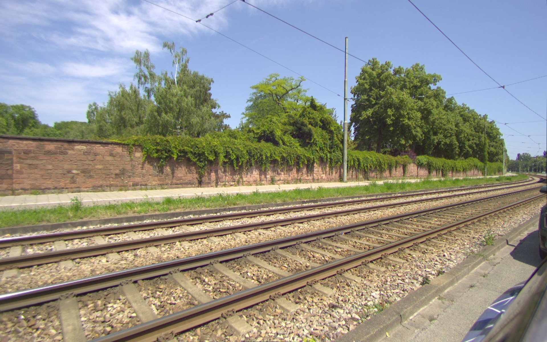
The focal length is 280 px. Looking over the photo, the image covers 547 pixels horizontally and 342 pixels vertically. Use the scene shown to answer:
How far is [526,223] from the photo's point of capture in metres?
7.58

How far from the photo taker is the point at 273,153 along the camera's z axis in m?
18.1

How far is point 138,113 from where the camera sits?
39093mm

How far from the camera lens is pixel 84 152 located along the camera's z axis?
38.3 feet

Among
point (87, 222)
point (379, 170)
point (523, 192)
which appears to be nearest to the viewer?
point (87, 222)

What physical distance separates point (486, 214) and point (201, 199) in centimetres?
935

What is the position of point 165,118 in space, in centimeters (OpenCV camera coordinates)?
(-1017, -462, 2758)

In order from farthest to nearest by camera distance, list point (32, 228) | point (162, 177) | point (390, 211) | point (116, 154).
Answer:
point (162, 177) → point (116, 154) → point (390, 211) → point (32, 228)

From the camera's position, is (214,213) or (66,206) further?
(214,213)

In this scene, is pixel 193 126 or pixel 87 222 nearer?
pixel 87 222

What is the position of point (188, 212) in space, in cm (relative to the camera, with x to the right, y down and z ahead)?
(-240, 128, 832)

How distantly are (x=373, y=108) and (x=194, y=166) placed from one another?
2934 cm

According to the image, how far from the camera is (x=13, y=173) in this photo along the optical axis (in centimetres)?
1029

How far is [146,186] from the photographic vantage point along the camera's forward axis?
13.2 m

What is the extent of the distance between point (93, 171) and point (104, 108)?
4746cm

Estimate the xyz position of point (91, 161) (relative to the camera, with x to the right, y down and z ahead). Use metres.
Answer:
(-7.46, -0.24, 11.83)

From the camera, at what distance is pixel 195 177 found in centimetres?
1480

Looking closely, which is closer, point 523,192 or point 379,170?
point 523,192

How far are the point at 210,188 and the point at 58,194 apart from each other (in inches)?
248

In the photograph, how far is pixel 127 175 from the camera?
12.7 m

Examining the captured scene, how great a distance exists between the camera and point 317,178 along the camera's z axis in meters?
21.7

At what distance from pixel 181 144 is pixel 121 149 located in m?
2.71

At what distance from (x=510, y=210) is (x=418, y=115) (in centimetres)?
2617
